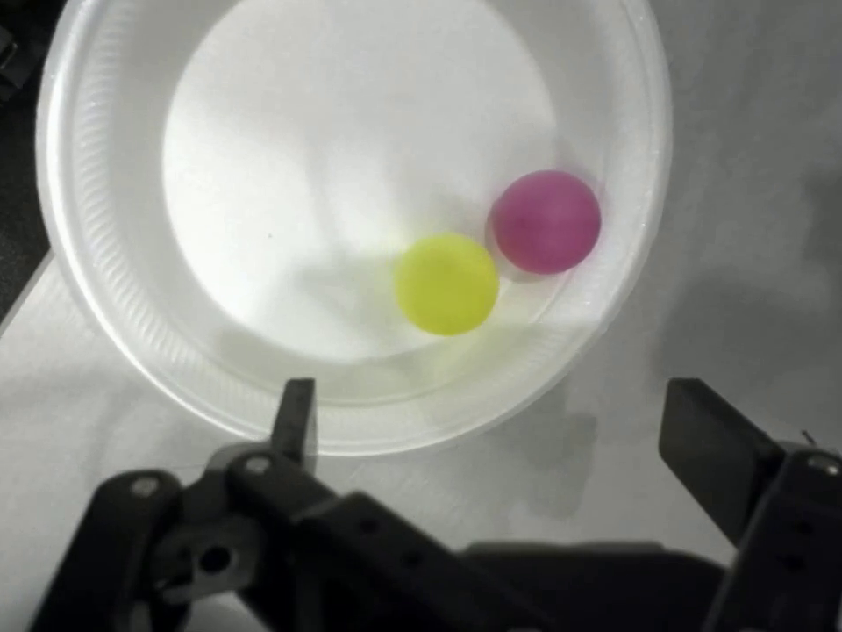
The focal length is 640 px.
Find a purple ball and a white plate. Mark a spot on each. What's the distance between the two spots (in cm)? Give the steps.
Purple ball: pixel (546, 222), depth ≈ 23.9 cm
White plate: pixel (342, 96), depth ≈ 23.9 cm
Gap in the image plane ≈ 8.9 cm
Depth gap = 23.9 − 23.9 = 0.0 cm
Straight-line distance = √(gap in the image plane² + depth gap²) = √(8.9² + 0.0²) = 8.9 cm
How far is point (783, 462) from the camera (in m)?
0.12
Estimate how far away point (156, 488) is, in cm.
10.7
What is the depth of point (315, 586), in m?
0.10
